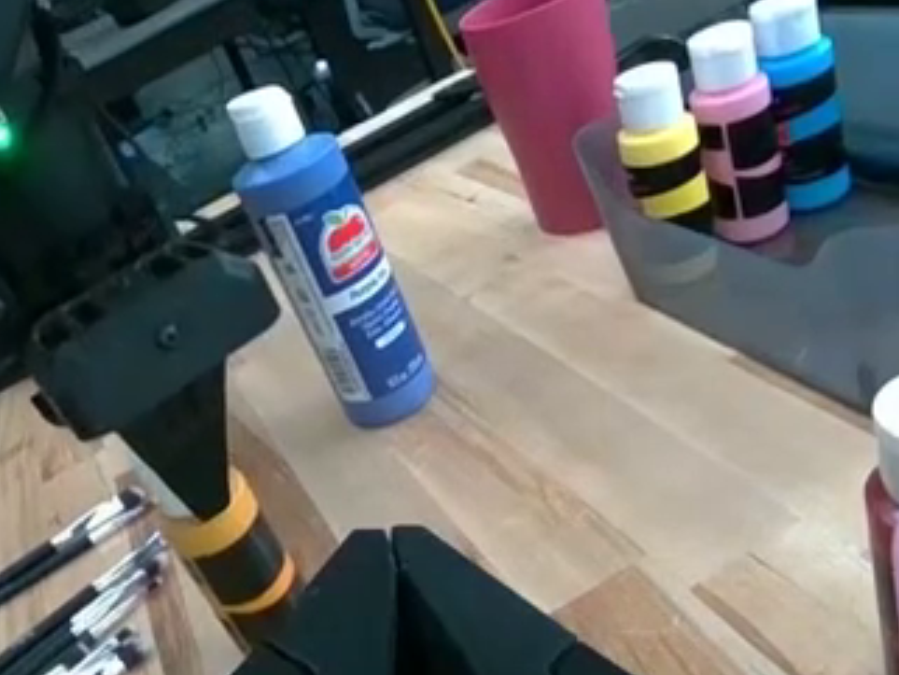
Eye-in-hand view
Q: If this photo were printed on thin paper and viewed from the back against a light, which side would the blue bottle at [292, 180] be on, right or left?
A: right
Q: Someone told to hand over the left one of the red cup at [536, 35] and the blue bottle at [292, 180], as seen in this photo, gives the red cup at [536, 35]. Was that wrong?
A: yes
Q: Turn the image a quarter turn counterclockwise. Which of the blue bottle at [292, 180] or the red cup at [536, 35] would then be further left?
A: the red cup
